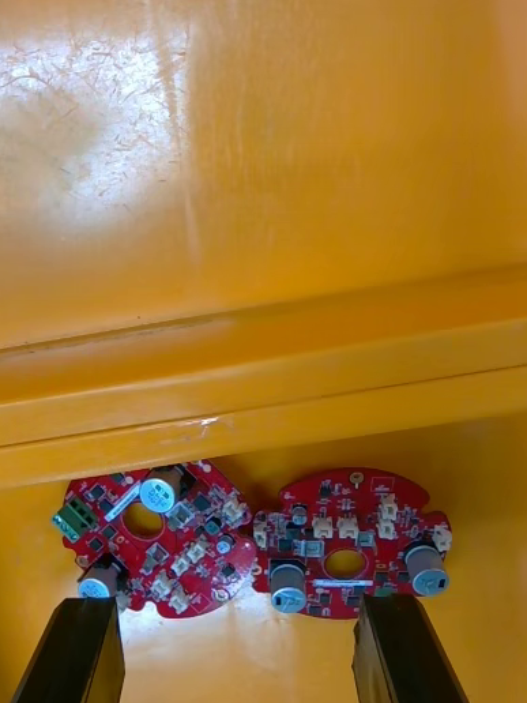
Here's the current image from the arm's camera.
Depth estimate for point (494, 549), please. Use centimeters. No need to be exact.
26
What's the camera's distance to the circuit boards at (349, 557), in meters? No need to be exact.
0.25
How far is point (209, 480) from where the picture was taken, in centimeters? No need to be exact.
23
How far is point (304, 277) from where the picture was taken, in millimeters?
223
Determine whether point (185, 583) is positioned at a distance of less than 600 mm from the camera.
Yep.
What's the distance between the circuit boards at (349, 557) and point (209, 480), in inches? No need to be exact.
3
